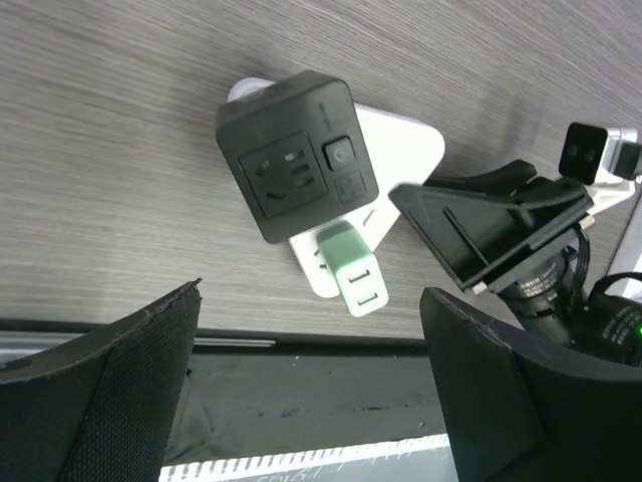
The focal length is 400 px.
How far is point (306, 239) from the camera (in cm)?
24.9
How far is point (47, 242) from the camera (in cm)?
21.8
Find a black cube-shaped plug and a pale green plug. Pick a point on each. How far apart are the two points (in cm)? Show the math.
Black cube-shaped plug: pixel (291, 138), depth ≈ 16.6 cm
Pale green plug: pixel (351, 261), depth ≈ 21.9 cm
Offset across the image ≈ 6.2 cm
Depth offset = 21.9 - 16.6 = 5.3 cm
Straight-line distance = sqrt(offset across the image^2 + depth offset^2) = sqrt(6.2^2 + 5.3^2) = 8.2 cm
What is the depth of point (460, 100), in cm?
30.3
